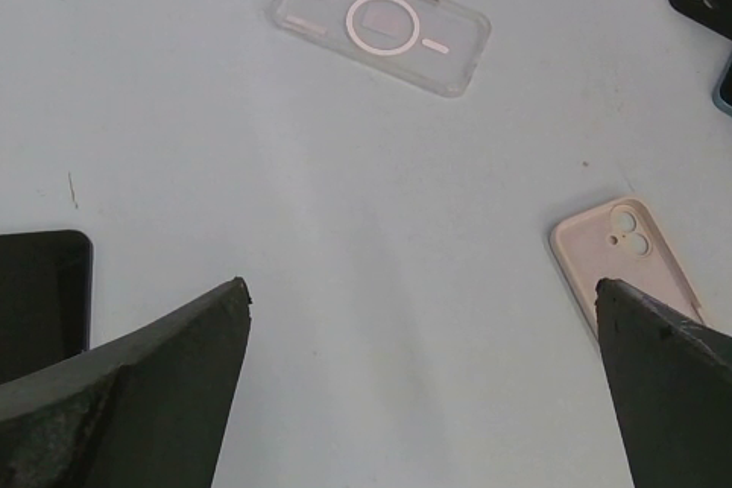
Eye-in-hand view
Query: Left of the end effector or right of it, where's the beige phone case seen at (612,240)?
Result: Right.
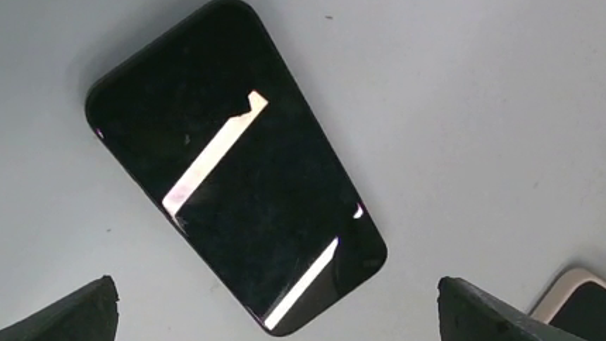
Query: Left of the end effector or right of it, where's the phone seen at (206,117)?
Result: Left.
